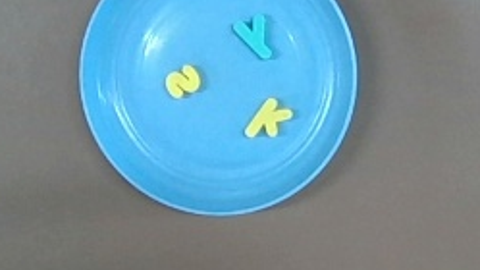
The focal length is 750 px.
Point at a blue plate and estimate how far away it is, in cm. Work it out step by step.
Pixel: (191, 147)
Opposite edges: (80, 76), (355, 76)
Size in the image = 355 - 80 = 275 px
Actual size ~ 19.7 cm
Distance = focal length * actual size / size in the image = 750 * 19.7 / 275 = 53.7 cm
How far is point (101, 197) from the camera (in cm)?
56.6
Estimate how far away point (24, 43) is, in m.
0.56
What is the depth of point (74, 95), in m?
0.56
